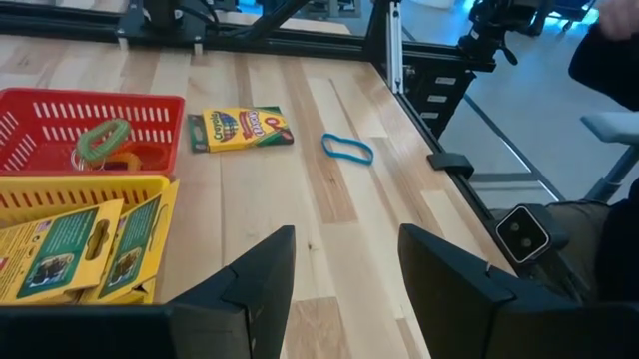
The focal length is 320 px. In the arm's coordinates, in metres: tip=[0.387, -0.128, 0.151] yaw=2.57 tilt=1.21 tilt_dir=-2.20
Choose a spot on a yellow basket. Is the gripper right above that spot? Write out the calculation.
Yellow basket: at (36, 197)
Going straight down, the gripper lands: below the image
Offset right in the image: about -0.204 m
Offset up in the image: about 0.098 m
Image right, in the arm's axes = (cos(yaw), sin(yaw)) = (cos(2.57), sin(2.57)) = (-0.841, 0.541)
Image up, in the arm's axes = (-sin(yaw), cos(yaw)) = (-0.541, -0.841)
Move = offset right * image right + offset up * image up = -0.204 * (-0.841, 0.541) + 0.098 * (-0.541, -0.841) = (0.119, -0.193) m
Target = tip + move = (0.387, -0.128) + (0.119, -0.193) = (0.506, -0.321) m
Length of the move = sqrt(0.119^2 + (-0.193)^2) = 0.227 m
Lined up (within 0.02 m)? 0.227 >= 0.02, so no
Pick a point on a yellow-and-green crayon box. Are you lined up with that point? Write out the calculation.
Yellow-and-green crayon box: at (54, 247)
Going straight down, the gripper lands: below the image
Offset right in the image: about -0.173 m
Offset up in the image: about 0.062 m
Image right, in the arm's axes = (cos(yaw), sin(yaw)) = (cos(2.57), sin(2.57)) = (-0.841, 0.541)
Image up, in the arm's axes = (-sin(yaw), cos(yaw)) = (-0.541, -0.841)
Move = offset right * image right + offset up * image up = -0.173 * (-0.841, 0.541) + 0.062 * (-0.541, -0.841) = (0.112, -0.146) m
Target = tip + move = (0.387, -0.128) + (0.112, -0.146) = (0.499, -0.274) m
Length of the move = sqrt(0.112^2 + (-0.146)^2) = 0.184 m
Lined up (within 0.02 m)? 0.184 >= 0.02, so no
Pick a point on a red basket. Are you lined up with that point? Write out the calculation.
Red basket: at (47, 116)
Going straight down, the gripper lands: below the image
Offset right in the image: about -0.261 m
Offset up in the image: about 0.203 m
Image right, in the arm's axes = (cos(yaw), sin(yaw)) = (cos(2.57), sin(2.57)) = (-0.841, 0.541)
Image up, in the arm's axes = (-sin(yaw), cos(yaw)) = (-0.541, -0.841)
Move = offset right * image right + offset up * image up = -0.261 * (-0.841, 0.541) + 0.203 * (-0.541, -0.841) = (0.110, -0.312) m
Target = tip + move = (0.387, -0.128) + (0.110, -0.312) = (0.497, -0.440) m
Length of the move = sqrt(0.110^2 + (-0.312)^2) = 0.331 m
Lined up (within 0.02 m)? 0.331 >= 0.02, so no
